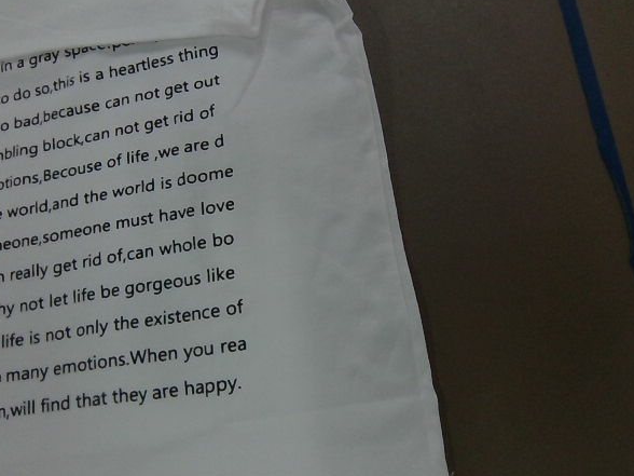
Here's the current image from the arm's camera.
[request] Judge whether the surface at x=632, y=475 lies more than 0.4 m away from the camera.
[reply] No.
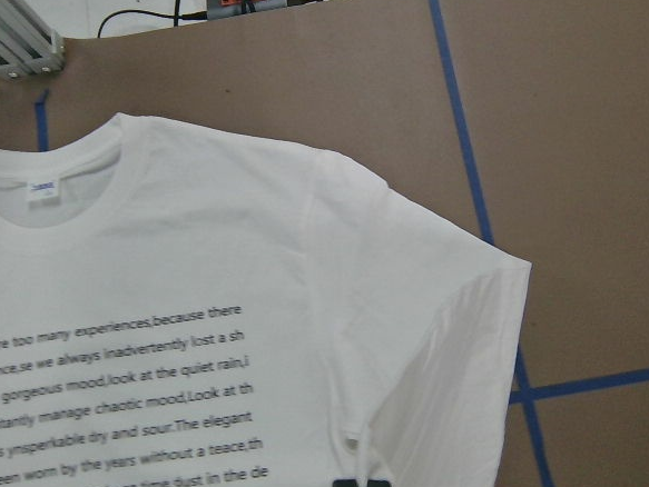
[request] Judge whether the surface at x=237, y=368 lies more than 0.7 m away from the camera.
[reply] No.
